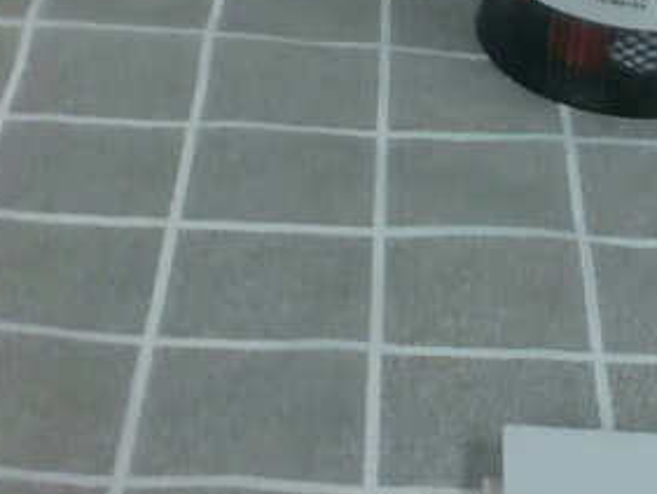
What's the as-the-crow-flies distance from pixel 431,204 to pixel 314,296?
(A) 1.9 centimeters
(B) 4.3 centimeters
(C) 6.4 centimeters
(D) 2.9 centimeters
(B)
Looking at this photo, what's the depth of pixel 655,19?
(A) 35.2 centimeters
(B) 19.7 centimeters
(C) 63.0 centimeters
(A)
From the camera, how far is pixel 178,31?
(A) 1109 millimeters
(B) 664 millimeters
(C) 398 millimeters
(C)
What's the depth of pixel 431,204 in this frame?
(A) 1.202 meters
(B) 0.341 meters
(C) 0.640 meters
(B)
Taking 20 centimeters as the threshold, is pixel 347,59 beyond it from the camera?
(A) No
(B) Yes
(B)
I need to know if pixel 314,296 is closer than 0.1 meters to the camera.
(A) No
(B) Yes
(A)
